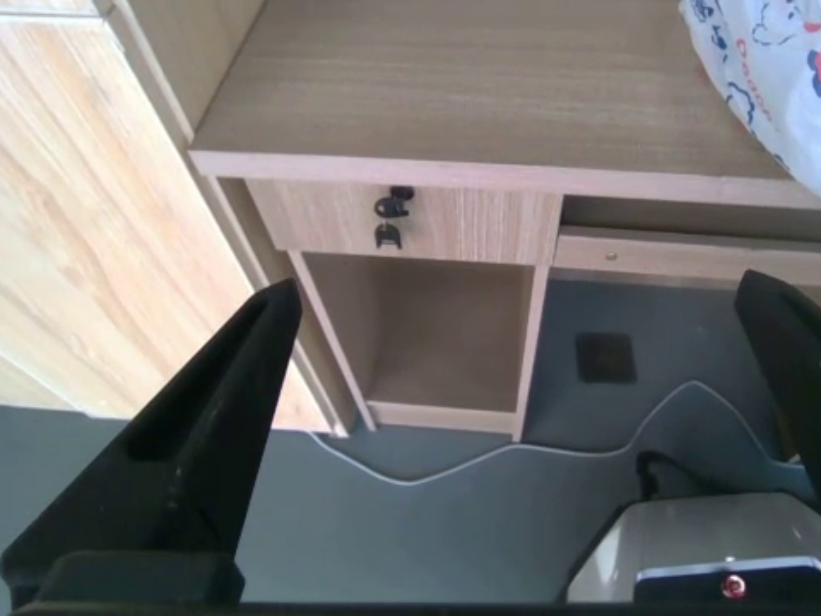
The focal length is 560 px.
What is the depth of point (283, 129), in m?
0.487
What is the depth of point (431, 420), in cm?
107.3
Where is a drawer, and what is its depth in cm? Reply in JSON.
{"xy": [466, 225], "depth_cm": 55.3}
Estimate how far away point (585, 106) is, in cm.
50.6
